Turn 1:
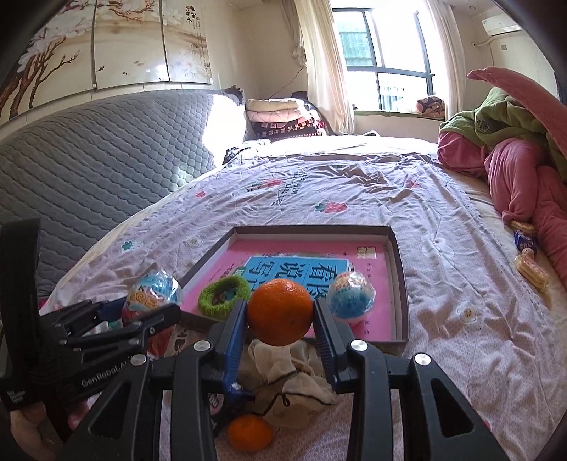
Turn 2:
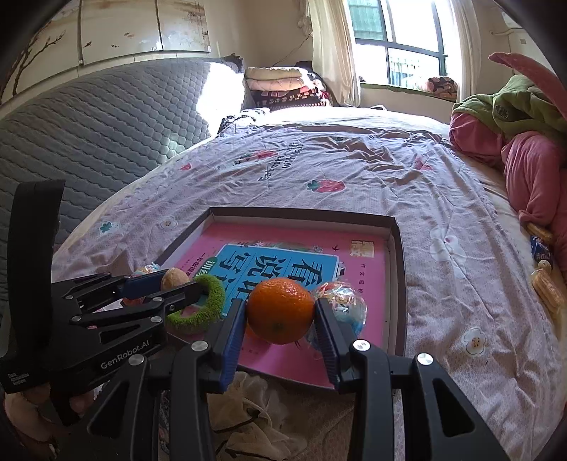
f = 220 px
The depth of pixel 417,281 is 21.8 cm.
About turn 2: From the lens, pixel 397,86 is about 180.5 cm away.
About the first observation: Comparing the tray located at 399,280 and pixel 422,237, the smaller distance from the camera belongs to the tray located at 399,280.
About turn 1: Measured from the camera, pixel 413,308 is 22.2 cm away.
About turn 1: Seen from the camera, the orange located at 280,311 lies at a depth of 10.5 cm.
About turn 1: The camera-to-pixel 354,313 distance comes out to 19.5 cm.
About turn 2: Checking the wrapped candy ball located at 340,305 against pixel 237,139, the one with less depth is the wrapped candy ball located at 340,305.
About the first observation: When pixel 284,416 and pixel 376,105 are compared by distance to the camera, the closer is pixel 284,416.
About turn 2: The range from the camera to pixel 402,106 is 190.0 cm.
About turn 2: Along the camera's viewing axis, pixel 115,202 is 54.1 cm out.
